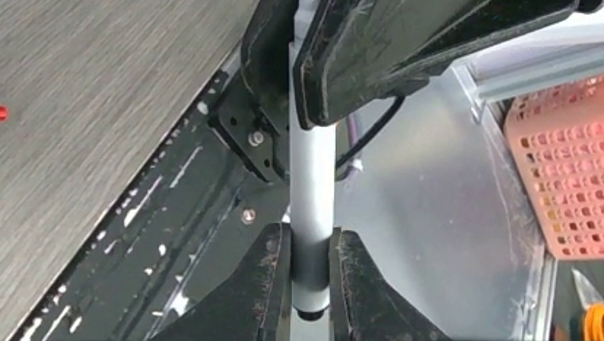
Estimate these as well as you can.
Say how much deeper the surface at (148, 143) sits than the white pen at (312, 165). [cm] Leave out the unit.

25.6

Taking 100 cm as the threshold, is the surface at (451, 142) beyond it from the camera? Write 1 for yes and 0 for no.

0

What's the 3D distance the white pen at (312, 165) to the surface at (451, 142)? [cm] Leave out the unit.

60.6

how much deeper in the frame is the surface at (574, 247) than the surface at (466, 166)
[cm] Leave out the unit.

12.0

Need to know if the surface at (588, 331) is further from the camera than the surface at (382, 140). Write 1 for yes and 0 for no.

1

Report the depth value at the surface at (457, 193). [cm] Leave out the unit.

69.9

